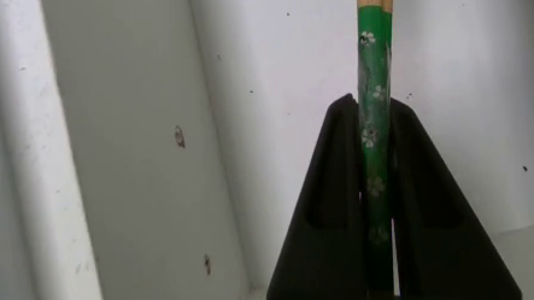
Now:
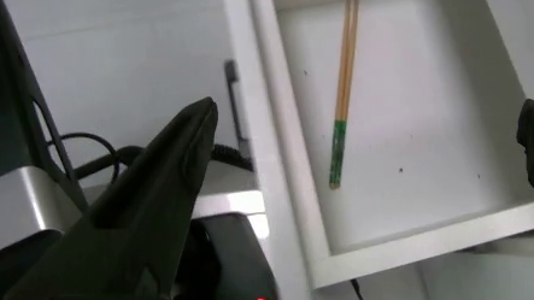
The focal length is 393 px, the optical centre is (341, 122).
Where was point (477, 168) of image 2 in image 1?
[524, 156]
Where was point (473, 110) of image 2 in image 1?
[527, 47]
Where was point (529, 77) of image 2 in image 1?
out of view
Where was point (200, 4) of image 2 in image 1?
out of view
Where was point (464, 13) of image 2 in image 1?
out of view
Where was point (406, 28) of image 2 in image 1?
out of view
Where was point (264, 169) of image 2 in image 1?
out of view
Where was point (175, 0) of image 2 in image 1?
out of view
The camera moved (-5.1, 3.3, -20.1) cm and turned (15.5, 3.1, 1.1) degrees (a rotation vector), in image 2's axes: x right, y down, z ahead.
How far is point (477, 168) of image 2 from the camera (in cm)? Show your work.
Match in image 1: (524, 156)
Lens distortion: small
Corrected for the turn = (524, 156) rotated by (-15.5, -3.1, -1.1) degrees = (511, 263)
Disparity in y = 263 - 168 = 95 px
Pixels from centre = 263 - 122 = 141 px
Depth = (focal length · move down - pixels from centre · move ahead) / disparity = (393 · 3.3 - 141 · (-20.1)) / 95 = (1296.9 - (-2834.1)) / 95 = 4131 / 95 = 43.5 cm
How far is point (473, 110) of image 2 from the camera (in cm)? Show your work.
Match in image 1: (527, 47)
Lens distortion: small
Corrected for the turn = (527, 47) rotated by (-15.5, -3.1, -1.1) degrees = (499, 152)
Disparity in y = 152 - 110 = 42 px
Pixels from centre = 152 - 122 = 30 px
Depth = (focal length · move down - pixels from centre · move ahead) / disparity = (393 · 3.3 - 30 · (-20.1)) / 42 = (1296.9 - (-603)) / 42 = 1899.9 / 42 = 45.2 cm
